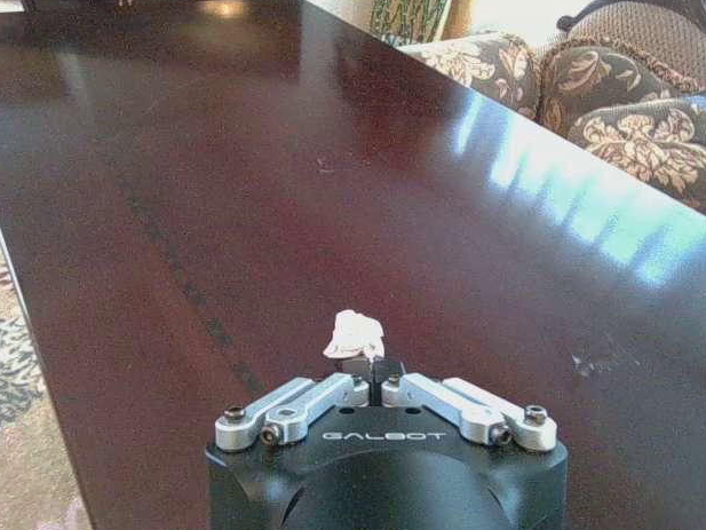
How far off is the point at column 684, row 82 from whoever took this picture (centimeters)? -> Estimated at 117.3 cm.
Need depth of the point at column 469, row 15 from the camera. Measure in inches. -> It's 92.3 in away.
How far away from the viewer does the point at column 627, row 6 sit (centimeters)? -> About 133.8 cm.
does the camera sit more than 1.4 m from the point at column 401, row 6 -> yes
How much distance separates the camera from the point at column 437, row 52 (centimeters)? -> That's 120.9 cm.
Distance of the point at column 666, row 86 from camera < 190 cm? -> yes
